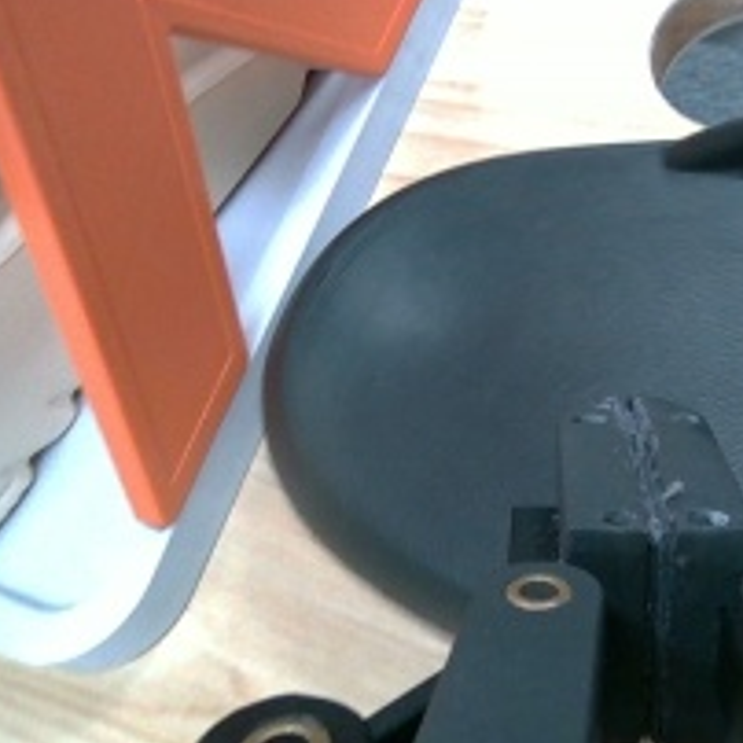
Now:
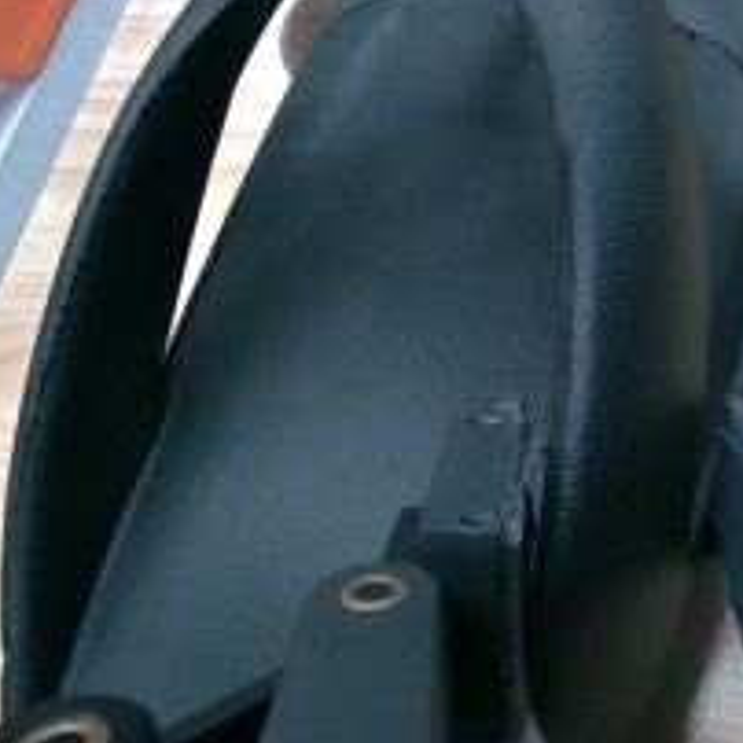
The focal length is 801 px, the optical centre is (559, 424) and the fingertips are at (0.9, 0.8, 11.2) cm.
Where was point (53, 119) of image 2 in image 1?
[391, 116]
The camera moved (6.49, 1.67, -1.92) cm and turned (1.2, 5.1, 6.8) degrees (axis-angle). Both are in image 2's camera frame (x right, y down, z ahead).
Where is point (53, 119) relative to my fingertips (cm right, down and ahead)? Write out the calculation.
Same point in image 1: (391, 116)
Lens distortion: small
With the camera's turn undone = (391, 116) rotated by (-1.2, -5.1, -6.8) degrees = (281, 154)
Shift in x = 281 - 53 = 228 px
Pixels from centre = 281 - 559 = -278 px
Depth = (focal length * move right - pixels from centre * move ahead) / shift = (801 * 6.49 - (-278) * (-1.92)) / 228 = (5198.49 - 533.76) / 228 = 4664.73 / 228 = 20.5 cm
Right of the camera: about -13.1 cm
Down from the camera: about -7.9 cm
Offset = (right, down, depth) - fingertips = (-13.1, -7.9, 20.5) - (0.9, 0.8, 11.2) = (-14.0, -8.7, 9.3) cm
Would closing now pinch that exact spot? no
